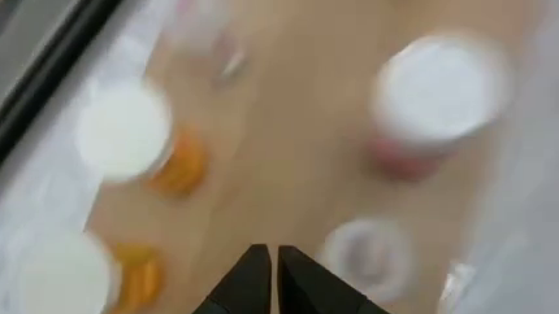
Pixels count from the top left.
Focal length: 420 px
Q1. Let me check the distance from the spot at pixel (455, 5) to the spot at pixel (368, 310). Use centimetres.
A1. Best guess: 21.5 cm.

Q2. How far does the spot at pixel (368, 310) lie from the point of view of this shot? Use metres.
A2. About 0.070 m from the camera.

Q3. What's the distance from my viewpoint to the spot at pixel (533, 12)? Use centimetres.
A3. Roughly 23.4 cm.

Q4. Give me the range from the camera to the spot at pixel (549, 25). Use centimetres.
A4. It's about 27.8 cm away.

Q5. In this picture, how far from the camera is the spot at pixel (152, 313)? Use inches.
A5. Roughly 8.5 in.

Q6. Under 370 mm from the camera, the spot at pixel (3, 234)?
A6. Yes

